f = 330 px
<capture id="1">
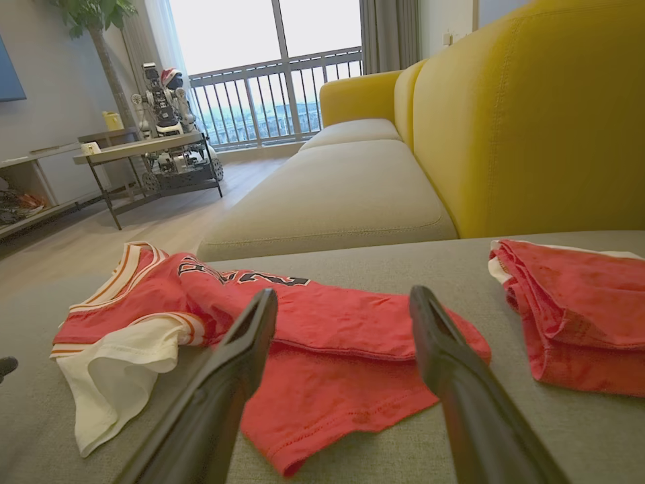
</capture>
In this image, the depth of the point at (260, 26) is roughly 3.73 m.
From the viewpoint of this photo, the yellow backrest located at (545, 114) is 0.49 m away.
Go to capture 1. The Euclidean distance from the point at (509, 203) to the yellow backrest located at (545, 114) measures 0.14 m.
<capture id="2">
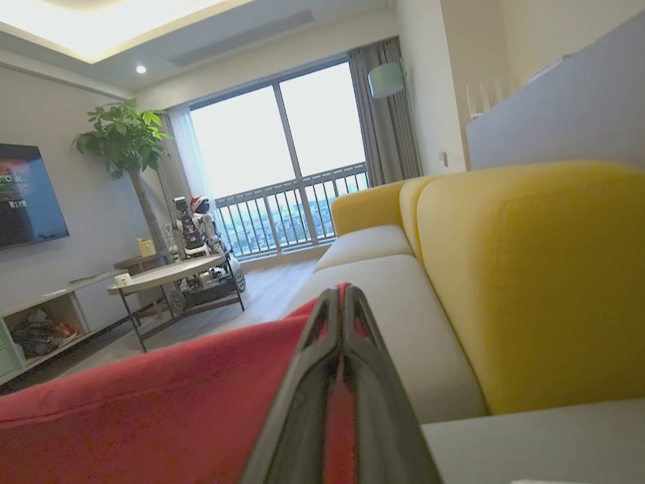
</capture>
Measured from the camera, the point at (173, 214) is 4.12 m away.
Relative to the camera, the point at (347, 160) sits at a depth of 4.01 m.
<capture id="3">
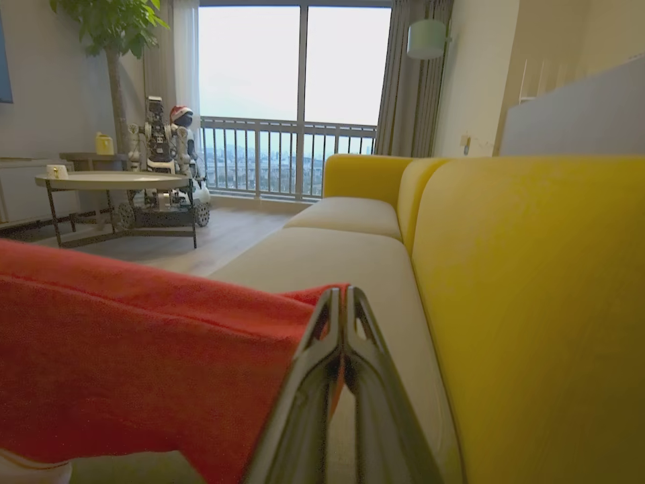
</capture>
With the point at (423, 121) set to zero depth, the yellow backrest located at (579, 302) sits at -3.00 m.
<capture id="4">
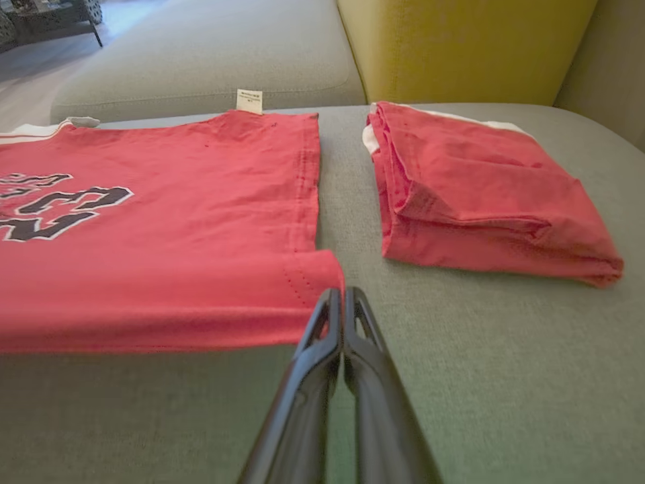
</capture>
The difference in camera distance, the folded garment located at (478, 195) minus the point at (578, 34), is -0.27 m.
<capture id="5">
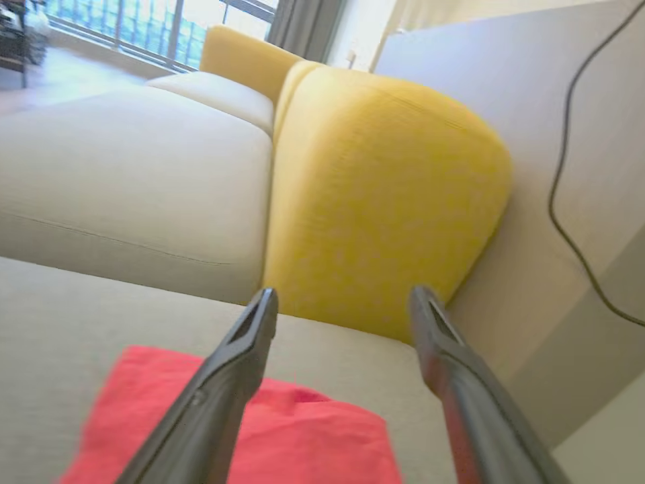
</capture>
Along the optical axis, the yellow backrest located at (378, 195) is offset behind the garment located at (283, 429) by 0.25 m.
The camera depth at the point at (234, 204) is 0.69 m.
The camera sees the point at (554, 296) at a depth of 0.41 m.
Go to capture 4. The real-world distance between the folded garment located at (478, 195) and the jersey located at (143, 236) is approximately 0.21 m.
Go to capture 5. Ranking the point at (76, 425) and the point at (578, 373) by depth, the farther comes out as the point at (578, 373).
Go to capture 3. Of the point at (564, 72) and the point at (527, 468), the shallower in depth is the point at (527, 468).
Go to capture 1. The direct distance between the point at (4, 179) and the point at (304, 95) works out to 2.82 m.
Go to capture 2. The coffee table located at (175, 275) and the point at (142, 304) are 1.24 m apart.
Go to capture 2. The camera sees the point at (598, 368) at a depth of 0.47 m.
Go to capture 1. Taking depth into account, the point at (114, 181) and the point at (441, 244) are 3.28 m apart.
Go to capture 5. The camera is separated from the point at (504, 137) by 0.58 m.
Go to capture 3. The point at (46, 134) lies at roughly 2.59 m from the camera.
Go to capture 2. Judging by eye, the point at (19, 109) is 2.68 m from the camera.
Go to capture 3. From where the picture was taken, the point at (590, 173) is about 0.34 m away.
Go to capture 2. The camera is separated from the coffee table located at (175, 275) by 2.13 m.
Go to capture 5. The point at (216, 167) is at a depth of 0.81 m.
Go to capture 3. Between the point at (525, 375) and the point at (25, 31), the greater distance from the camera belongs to the point at (25, 31).
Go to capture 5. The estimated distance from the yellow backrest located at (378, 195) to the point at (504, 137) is 0.29 m.
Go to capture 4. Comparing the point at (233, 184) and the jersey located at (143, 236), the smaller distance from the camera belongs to the jersey located at (143, 236).
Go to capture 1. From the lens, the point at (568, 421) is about 0.19 m away.
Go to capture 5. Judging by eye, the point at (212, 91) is 1.69 m from the camera.
